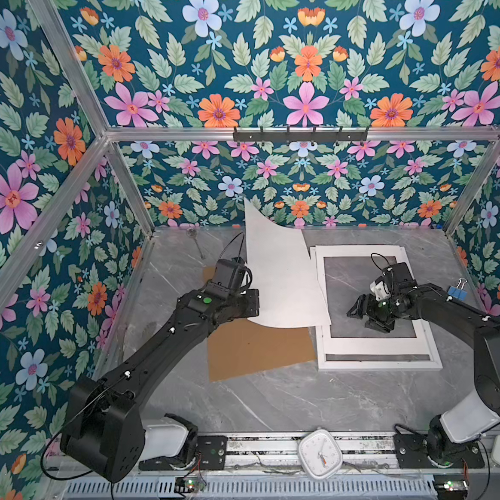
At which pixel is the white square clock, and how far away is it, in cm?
(320, 453), 72.0 cm
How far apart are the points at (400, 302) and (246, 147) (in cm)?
65.9
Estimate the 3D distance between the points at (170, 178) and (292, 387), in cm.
78.4
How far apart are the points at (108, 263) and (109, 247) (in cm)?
5.3
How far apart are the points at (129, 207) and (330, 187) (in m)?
0.72
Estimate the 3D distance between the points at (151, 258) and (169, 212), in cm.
19.0
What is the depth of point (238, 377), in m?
0.87
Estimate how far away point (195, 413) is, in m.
0.81
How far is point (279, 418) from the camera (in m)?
0.81
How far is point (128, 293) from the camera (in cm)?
108.9
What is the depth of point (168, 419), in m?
0.65
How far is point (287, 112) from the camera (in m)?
0.91
